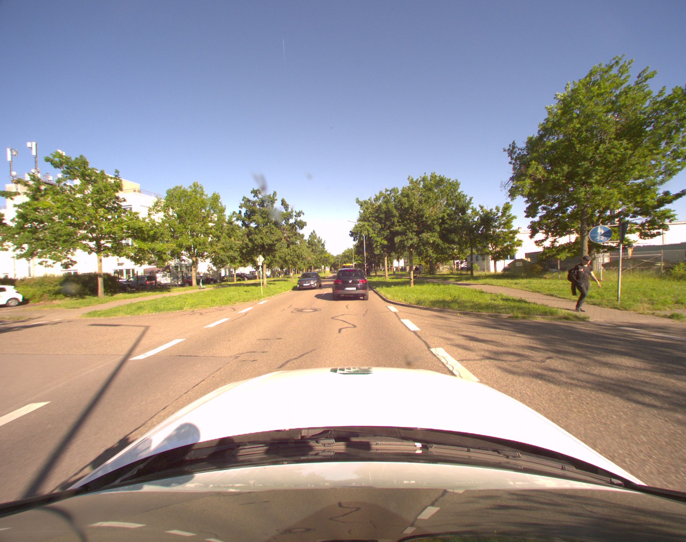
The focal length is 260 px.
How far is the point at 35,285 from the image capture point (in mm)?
23621

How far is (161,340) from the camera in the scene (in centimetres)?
630

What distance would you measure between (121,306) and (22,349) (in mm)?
9731

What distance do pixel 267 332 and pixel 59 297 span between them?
22.9 metres

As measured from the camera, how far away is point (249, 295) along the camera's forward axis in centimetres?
1746

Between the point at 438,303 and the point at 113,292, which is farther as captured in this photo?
the point at 113,292

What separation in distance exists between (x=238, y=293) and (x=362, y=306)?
12.6m

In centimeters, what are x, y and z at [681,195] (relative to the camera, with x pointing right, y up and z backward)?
(2020, 441, -1553)

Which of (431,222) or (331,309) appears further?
(431,222)

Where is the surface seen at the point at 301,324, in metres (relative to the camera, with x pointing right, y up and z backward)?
(-1.32, -1.56, -7.34)

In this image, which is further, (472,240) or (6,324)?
(472,240)

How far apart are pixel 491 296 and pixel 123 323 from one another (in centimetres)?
1507

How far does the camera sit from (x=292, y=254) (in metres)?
35.3

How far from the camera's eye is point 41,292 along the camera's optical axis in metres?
19.2

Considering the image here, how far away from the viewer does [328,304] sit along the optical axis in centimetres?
1160

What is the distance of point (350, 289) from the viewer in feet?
39.5

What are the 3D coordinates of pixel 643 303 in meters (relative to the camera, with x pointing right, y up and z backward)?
(10.00, -1.12, -8.67)

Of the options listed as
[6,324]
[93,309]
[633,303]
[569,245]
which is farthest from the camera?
[569,245]

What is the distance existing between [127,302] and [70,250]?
4.18 meters

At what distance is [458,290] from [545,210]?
13.8 meters

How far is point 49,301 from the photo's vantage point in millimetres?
19275

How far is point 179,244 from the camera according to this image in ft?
84.6

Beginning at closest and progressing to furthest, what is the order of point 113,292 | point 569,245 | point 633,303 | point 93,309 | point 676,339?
point 676,339 < point 633,303 < point 93,309 < point 569,245 < point 113,292
